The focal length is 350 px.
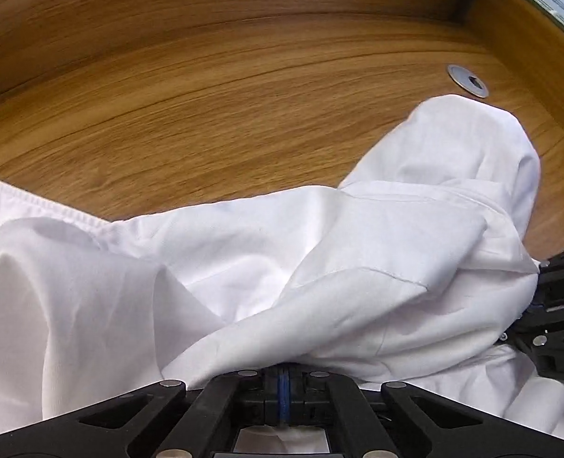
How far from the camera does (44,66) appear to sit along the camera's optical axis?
22.4 cm

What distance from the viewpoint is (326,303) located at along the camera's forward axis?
0.11m

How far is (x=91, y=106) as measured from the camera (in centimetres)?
21.9

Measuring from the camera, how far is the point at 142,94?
23.2cm

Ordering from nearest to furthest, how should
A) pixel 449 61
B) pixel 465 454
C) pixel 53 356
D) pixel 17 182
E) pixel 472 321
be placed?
pixel 465 454
pixel 53 356
pixel 472 321
pixel 17 182
pixel 449 61

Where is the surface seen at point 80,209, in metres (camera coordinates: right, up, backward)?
(-0.116, 0.014, -0.179)

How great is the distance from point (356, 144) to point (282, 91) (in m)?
0.07

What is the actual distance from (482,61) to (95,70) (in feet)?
1.57

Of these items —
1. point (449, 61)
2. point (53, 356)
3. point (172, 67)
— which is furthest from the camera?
point (449, 61)

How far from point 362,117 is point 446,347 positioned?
192mm

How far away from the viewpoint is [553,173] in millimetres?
309

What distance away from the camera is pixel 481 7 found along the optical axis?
15.59 inches

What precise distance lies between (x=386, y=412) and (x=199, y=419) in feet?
0.15

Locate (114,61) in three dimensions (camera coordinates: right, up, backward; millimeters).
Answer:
(-139, 144, -246)

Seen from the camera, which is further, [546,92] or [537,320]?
[546,92]

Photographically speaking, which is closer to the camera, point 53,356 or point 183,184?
point 53,356

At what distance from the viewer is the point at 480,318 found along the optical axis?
0.13 meters

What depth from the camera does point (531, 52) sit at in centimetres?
36.7

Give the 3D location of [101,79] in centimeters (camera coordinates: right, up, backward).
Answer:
(-14.2, 12.3, -23.4)

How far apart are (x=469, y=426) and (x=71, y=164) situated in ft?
0.78

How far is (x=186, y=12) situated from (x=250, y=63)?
0.09 m

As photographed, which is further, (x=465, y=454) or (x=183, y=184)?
(x=183, y=184)

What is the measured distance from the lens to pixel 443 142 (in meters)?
0.20
